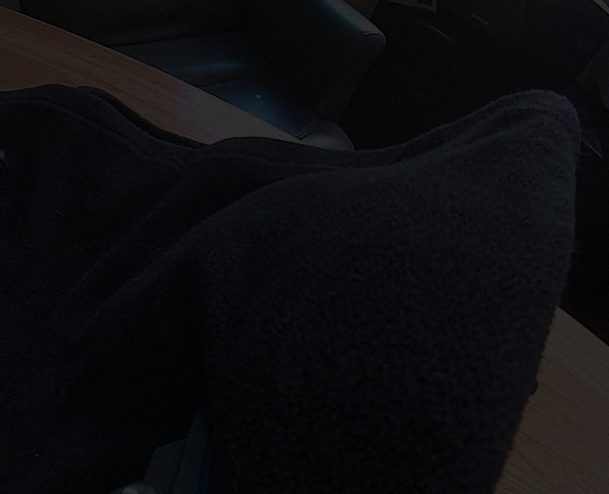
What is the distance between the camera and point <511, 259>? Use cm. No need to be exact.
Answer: Maybe 8 centimetres.
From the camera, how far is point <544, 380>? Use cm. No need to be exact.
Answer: Somewhere near 34 centimetres.
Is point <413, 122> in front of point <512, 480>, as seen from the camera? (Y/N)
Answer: N
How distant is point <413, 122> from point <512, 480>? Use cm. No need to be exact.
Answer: About 117 centimetres.
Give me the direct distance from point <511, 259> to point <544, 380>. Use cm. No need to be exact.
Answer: Just about 32 centimetres.
